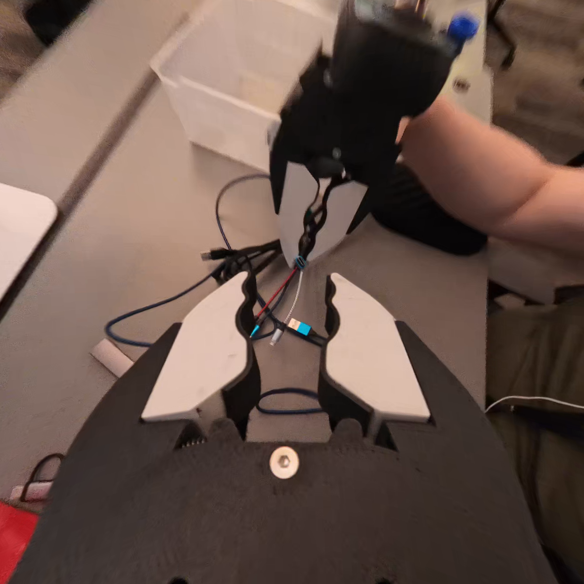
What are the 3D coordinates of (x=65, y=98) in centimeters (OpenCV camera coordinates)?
(-34.5, -29.5, 37.3)

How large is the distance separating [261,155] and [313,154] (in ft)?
0.636

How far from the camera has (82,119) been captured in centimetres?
36.6

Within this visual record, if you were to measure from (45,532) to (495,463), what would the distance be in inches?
3.52

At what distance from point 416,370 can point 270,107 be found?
485mm

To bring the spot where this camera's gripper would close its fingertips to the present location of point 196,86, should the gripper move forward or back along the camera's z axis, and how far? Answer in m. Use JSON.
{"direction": "forward", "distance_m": 0.132}

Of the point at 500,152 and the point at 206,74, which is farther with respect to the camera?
the point at 206,74

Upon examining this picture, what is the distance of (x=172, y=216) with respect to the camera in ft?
1.101

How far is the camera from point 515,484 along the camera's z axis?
50 mm

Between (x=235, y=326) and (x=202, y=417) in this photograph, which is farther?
(x=235, y=326)

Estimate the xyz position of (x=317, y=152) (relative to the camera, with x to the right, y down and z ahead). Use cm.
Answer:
(1.8, -9.9, 17.4)

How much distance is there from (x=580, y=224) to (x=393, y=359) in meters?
0.355

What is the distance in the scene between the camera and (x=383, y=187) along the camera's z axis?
0.188 metres

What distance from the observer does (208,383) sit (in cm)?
7.0

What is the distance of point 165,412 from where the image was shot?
63 mm

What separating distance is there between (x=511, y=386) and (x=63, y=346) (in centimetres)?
56.0

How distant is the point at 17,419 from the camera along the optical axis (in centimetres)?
25.1

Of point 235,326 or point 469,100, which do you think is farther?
point 469,100

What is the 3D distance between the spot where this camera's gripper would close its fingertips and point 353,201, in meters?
0.094

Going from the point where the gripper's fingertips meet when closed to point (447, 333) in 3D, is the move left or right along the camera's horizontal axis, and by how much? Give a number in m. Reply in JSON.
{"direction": "right", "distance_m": 0.209}

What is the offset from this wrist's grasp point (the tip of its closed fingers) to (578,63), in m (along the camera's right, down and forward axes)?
(2.049, -1.622, 1.605)

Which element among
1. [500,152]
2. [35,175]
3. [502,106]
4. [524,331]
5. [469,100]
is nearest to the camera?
[500,152]

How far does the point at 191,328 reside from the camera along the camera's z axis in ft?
0.292

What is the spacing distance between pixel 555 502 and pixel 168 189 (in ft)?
1.975

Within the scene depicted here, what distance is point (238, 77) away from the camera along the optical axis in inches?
16.75

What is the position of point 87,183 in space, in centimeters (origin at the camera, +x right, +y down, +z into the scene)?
(-28.1, -14.9, 33.6)

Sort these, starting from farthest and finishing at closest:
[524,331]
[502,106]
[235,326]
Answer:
1. [502,106]
2. [524,331]
3. [235,326]
